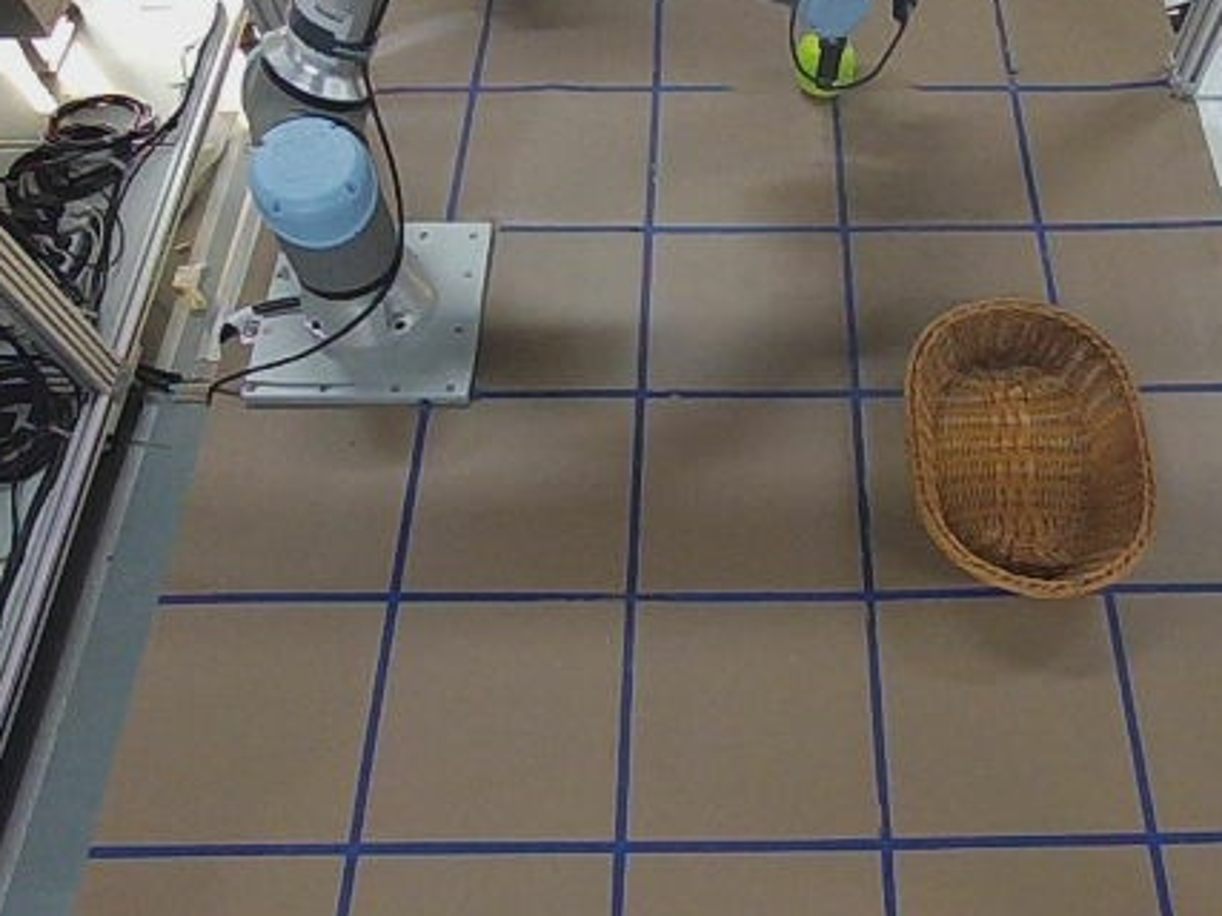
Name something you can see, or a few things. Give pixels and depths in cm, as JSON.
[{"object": "coiled black cables", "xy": [1, 425], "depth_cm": 198.8}]
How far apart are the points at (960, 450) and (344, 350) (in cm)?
68.8
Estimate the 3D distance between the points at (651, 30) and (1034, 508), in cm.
87.2
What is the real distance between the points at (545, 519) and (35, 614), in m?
1.19
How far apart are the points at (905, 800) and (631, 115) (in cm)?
92.4
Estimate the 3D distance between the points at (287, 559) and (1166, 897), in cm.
89.6
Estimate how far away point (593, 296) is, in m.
1.25
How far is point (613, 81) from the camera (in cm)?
143.4
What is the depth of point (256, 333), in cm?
121.4
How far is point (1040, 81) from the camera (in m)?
1.42
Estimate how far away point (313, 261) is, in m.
1.07
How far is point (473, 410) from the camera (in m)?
1.18
